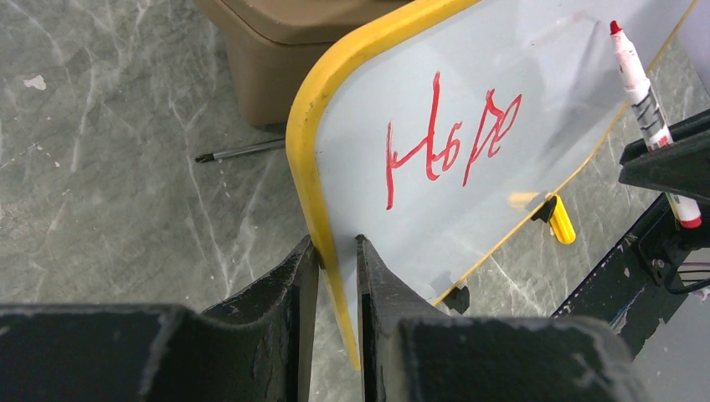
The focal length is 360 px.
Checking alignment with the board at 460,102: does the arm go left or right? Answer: right
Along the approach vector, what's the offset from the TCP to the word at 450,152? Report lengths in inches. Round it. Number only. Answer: 1
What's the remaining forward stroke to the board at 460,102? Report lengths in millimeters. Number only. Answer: 29
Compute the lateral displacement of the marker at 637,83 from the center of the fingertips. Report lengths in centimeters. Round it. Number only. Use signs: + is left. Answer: -14
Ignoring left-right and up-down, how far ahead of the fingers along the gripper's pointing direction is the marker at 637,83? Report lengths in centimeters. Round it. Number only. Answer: 7
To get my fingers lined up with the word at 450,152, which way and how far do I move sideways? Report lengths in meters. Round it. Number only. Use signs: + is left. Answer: -0.05
